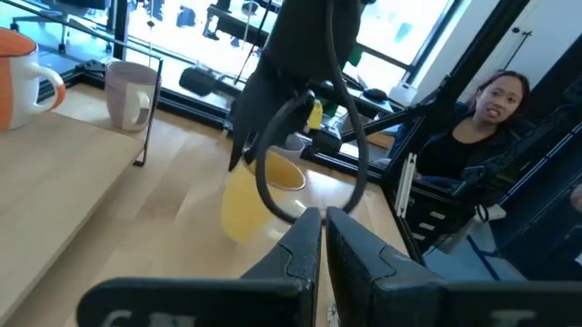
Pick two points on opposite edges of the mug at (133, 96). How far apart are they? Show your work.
Real span: about 7.8 cm
Edge pixels: (107, 94), (153, 98)
Span in the image = sqrt((153 - 107)^2 + (98 - 94)^2) = 46 px
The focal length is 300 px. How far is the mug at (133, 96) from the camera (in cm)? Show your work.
Depth = focal length * real span / span in the image = 300 * 7.8 / 46 = 50.9 cm
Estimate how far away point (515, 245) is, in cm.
236.4
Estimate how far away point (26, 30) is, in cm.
241.2
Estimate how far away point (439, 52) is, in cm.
297.5
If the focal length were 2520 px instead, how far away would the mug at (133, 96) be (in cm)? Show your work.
Depth = focal length * real span / span in the image = 2520 * 7.8 / 46 = 427.3 cm
